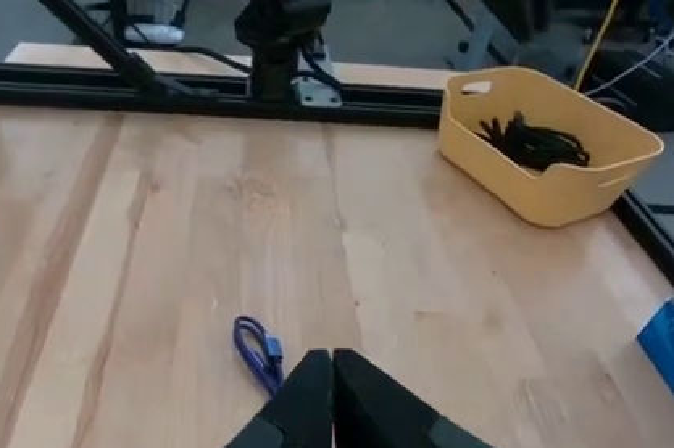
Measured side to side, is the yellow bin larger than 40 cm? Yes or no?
no
